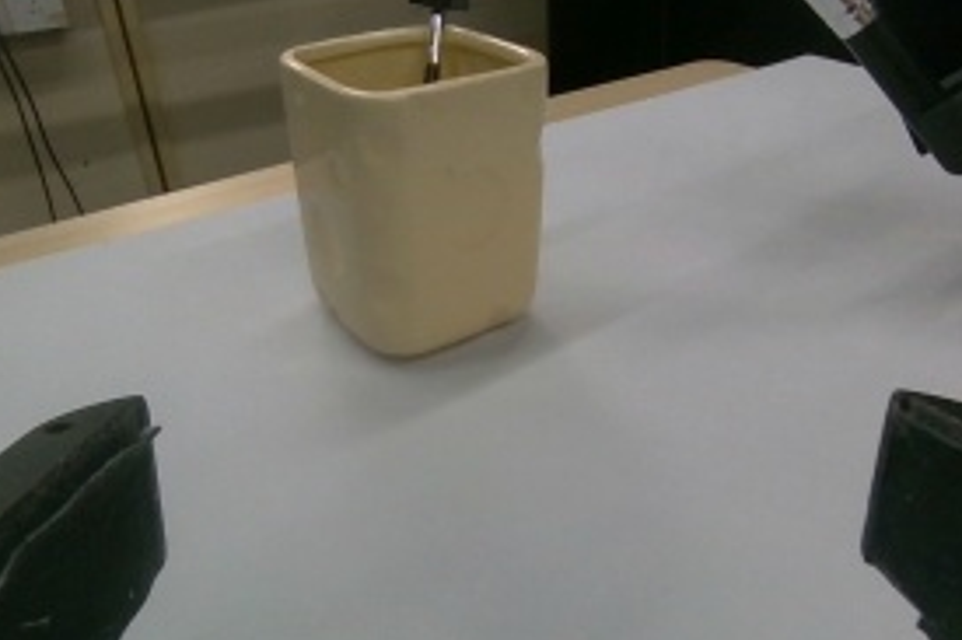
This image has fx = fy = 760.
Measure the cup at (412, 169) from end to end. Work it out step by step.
Actual size ~ 13.6 cm
Edges: (412, 29), (412, 354)
Size in pixels = 354 - 29 = 325 px
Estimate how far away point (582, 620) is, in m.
0.21
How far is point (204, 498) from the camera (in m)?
0.25
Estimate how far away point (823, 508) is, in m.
0.24
